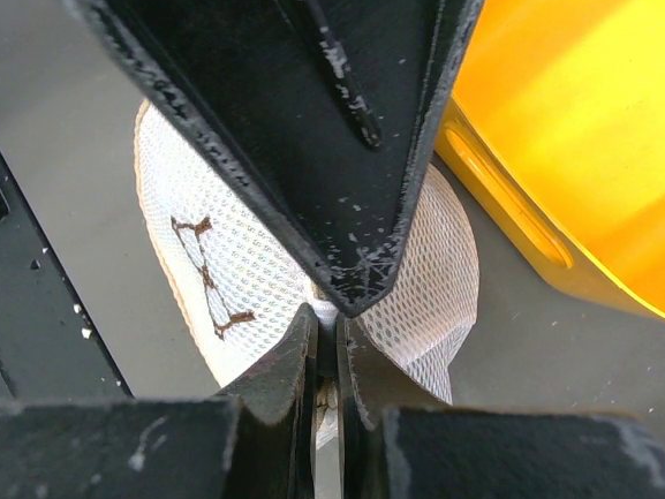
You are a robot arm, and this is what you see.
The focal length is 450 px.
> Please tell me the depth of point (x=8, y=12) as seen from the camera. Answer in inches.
12.4 in
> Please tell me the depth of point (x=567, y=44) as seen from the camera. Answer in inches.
11.4 in
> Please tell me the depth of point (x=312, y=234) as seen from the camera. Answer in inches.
3.3 in
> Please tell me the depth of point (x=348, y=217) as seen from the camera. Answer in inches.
3.3 in
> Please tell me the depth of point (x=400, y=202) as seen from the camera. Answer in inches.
3.4 in
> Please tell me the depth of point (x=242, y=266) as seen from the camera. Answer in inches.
6.4 in
